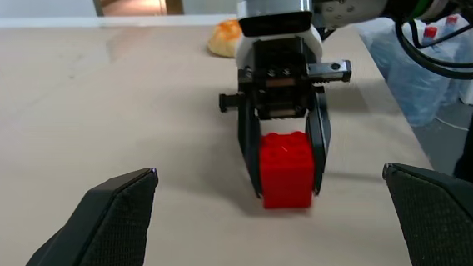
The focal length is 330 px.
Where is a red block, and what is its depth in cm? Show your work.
Pixel: (286, 156)
Opposite edges: (286, 135), (288, 208)
Apparent size = √((288 − 286)² + (208 − 135)²) = 73 px
Physical size ≈ 4.6 cm
Distance = focal length × physical size / apparent size = 330 × 4.6 / 73 = 20.8 cm
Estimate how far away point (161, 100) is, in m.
0.344
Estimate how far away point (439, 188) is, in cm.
7.6
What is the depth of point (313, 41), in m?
0.221
